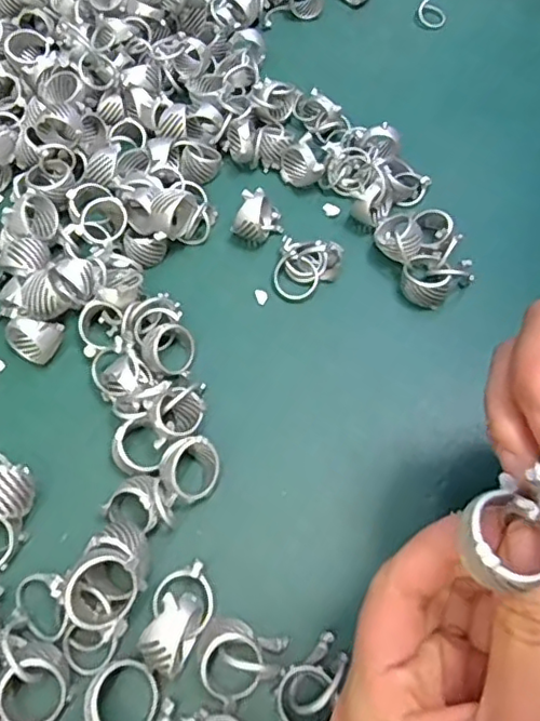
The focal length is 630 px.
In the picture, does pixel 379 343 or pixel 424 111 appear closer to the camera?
pixel 379 343

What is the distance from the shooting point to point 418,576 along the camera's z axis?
0.633 ft

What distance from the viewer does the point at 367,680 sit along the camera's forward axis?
187 mm

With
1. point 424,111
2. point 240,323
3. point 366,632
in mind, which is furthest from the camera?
point 424,111

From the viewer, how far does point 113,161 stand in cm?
32.1

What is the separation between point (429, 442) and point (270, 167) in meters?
0.16

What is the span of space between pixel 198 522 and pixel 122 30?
26.4 centimetres

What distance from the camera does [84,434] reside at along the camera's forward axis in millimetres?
294

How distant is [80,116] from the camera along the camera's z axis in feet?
1.04

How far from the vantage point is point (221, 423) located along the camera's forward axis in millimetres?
290

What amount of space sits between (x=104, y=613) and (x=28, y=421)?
88 mm

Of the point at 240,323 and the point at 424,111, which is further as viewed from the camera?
the point at 424,111

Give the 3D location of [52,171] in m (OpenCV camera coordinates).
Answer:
(-0.119, -0.105, 0.326)

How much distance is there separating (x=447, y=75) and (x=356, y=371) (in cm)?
21.2

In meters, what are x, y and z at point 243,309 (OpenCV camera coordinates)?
(-0.014, -0.029, 0.311)

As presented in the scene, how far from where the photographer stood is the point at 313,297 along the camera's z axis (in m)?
0.32

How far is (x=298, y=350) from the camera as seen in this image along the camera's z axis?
305 mm

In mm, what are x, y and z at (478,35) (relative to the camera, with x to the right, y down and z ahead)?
(140, -218, 387)

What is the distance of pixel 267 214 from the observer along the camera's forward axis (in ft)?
1.06

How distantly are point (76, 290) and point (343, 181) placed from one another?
0.15 meters

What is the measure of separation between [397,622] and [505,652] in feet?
0.09

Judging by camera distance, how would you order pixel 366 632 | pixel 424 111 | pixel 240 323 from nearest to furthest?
pixel 366 632, pixel 240 323, pixel 424 111
